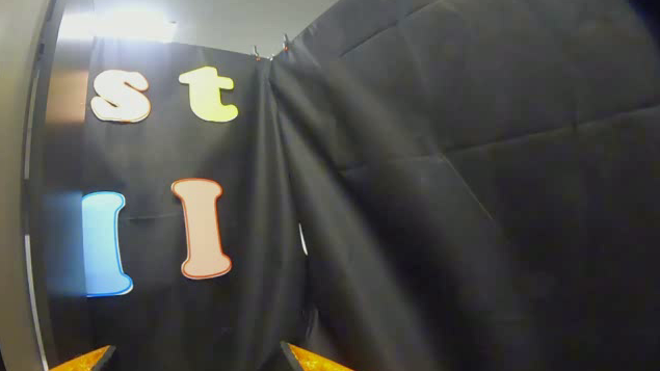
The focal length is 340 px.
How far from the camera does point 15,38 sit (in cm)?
17.5

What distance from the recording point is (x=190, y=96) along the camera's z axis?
99.0 cm

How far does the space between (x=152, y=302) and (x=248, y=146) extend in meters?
0.631

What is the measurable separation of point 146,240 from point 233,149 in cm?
43.6

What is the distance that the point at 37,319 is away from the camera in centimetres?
21.9

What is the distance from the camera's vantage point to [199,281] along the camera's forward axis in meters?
0.797

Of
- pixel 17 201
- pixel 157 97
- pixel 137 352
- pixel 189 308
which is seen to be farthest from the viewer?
pixel 157 97

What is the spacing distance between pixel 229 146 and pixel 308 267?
50.3 centimetres

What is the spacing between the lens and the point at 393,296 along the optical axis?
31.19 inches

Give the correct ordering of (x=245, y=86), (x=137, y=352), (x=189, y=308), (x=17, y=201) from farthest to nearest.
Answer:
(x=245, y=86), (x=189, y=308), (x=137, y=352), (x=17, y=201)

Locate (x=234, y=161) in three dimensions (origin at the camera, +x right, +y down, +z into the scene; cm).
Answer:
(-29.2, -8.6, 99.6)

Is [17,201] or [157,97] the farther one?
[157,97]

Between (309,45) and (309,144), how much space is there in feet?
1.307

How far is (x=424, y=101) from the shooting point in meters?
0.745

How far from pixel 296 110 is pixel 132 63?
0.584 metres

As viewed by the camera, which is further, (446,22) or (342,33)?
(342,33)

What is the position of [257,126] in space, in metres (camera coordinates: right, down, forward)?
(-0.241, -0.233, 1.115)

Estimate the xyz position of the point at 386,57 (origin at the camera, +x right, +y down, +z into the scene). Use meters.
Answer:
(0.176, -0.373, 0.825)

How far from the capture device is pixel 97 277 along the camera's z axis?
0.584 metres

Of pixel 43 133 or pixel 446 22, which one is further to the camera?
pixel 446 22

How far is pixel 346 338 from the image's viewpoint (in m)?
0.864

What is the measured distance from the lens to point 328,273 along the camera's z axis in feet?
3.038

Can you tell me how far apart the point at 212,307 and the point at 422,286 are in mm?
556
